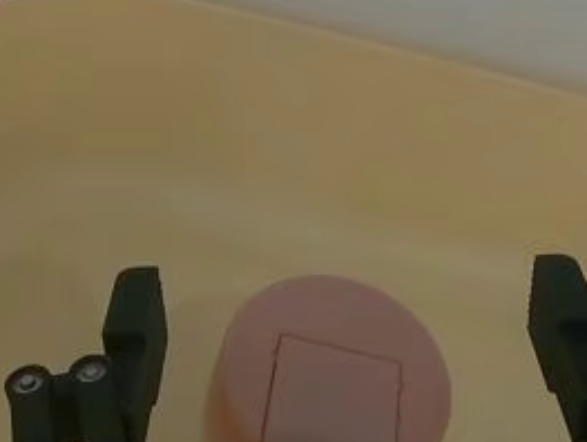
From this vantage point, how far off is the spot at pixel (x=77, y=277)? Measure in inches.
The spot at pixel (x=77, y=277) sits about 10.9 inches away.
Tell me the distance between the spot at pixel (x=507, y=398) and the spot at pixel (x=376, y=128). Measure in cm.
They're about 9.3 centimeters apart.
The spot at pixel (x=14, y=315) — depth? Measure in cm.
Estimated at 26.3 centimeters.
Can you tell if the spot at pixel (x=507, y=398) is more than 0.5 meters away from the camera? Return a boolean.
False
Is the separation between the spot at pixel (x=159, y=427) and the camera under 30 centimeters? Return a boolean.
True
